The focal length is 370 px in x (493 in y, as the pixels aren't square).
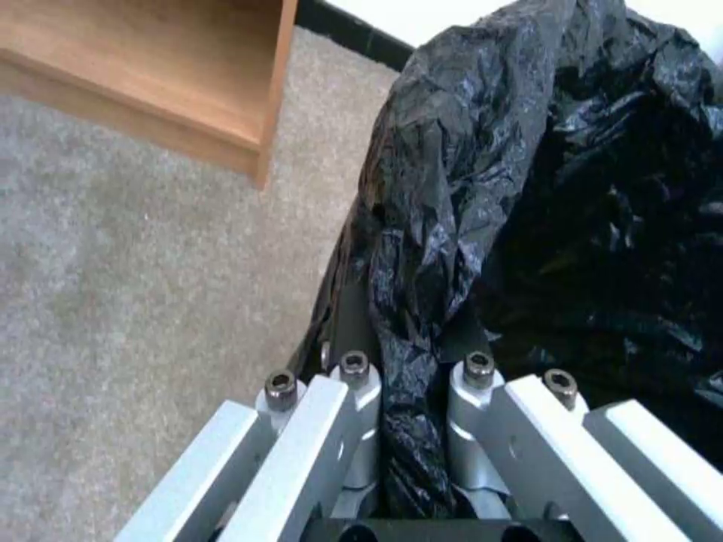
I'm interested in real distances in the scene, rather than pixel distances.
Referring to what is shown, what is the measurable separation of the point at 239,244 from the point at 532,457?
0.46 metres

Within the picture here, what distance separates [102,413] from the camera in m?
0.36

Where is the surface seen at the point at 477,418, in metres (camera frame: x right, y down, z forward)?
(0.028, 0.026, 0.090)

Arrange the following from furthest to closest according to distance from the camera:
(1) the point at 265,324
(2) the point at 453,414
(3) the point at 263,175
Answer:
(3) the point at 263,175 → (1) the point at 265,324 → (2) the point at 453,414

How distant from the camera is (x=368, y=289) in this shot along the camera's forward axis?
0.11m

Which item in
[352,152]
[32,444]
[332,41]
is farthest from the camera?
[332,41]

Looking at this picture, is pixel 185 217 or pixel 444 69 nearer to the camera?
pixel 444 69

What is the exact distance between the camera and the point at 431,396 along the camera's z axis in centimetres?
9.8

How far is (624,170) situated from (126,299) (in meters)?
0.46

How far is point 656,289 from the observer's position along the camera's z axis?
0.618 feet

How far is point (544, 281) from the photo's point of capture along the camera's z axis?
20.5 centimetres

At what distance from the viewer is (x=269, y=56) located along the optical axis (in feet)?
1.75

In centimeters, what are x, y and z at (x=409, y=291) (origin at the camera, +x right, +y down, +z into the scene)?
(1.3, 0.3, 10.2)

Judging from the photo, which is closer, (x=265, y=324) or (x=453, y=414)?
(x=453, y=414)

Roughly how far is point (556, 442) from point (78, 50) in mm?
563

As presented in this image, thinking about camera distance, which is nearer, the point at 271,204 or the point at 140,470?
the point at 140,470

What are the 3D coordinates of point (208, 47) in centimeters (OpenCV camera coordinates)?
(-21.1, -23.4, 50.0)

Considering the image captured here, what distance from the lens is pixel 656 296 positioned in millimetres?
189

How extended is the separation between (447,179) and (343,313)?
4.4 centimetres

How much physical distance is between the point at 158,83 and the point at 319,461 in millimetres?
499

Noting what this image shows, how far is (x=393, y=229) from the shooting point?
11.1 cm

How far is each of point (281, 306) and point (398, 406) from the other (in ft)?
1.30

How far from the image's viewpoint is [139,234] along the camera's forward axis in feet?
1.45
